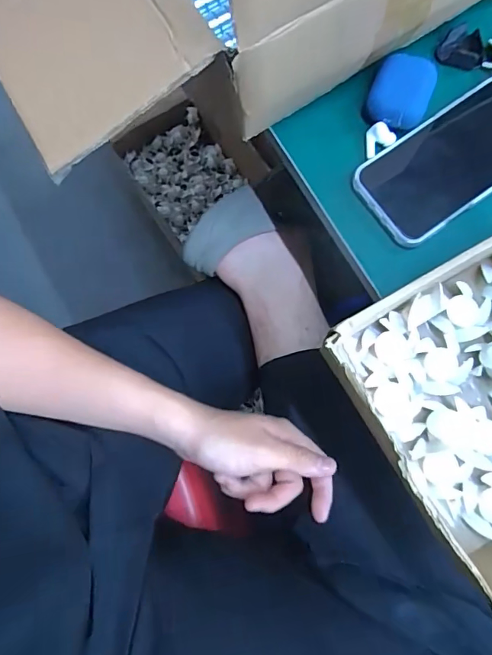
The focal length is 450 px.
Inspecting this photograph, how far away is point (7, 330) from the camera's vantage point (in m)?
0.385

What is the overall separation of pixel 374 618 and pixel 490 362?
0.722 ft

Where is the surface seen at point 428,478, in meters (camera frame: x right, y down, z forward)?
(0.135, 0.112, 0.331)

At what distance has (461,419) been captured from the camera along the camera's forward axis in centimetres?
33.2

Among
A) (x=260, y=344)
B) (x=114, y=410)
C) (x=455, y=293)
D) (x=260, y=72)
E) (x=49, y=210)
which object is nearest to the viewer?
(x=260, y=72)

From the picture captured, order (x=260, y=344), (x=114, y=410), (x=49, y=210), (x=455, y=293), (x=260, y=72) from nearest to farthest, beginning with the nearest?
(x=260, y=72)
(x=455, y=293)
(x=114, y=410)
(x=260, y=344)
(x=49, y=210)

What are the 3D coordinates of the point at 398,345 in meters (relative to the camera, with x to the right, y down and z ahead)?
(0.119, 0.014, 0.348)

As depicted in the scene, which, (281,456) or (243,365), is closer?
(281,456)

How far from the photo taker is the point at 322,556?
1.268 ft

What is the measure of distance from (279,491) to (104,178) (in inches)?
44.03

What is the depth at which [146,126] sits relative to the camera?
1099 millimetres

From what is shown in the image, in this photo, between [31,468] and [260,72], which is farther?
[31,468]

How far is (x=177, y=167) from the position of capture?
1085 millimetres

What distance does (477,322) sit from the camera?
1.138 feet

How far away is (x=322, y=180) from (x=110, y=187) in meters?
1.004

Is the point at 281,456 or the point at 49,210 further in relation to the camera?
the point at 49,210

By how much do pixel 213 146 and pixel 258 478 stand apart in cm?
87.3

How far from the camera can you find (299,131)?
0.401 m

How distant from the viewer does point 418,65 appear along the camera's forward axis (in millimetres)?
389

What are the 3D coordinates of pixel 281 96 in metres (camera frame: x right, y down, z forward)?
(0.028, -0.183, 0.357)

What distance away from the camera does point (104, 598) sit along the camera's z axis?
1.271 ft

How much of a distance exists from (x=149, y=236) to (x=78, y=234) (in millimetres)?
229

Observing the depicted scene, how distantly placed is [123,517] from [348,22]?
1.493ft
